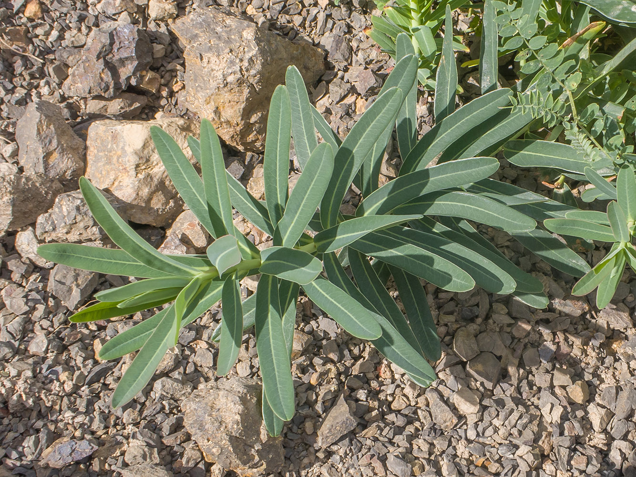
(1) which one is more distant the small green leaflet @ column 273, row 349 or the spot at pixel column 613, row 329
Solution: The spot at pixel column 613, row 329, I'd say.
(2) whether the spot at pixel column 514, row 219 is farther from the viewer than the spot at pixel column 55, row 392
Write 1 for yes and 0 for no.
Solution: 0
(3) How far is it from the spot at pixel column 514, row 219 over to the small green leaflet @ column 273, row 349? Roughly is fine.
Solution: About 0.12 meters apart.
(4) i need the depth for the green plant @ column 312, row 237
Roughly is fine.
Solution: It's about 0.32 meters away.
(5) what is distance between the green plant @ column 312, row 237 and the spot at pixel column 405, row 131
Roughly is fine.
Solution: Looks like 0.09 meters.
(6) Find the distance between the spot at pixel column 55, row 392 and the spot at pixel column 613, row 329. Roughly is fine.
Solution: They're about 0.33 meters apart.
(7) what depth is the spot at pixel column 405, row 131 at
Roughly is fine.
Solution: I'd say 0.36 meters.
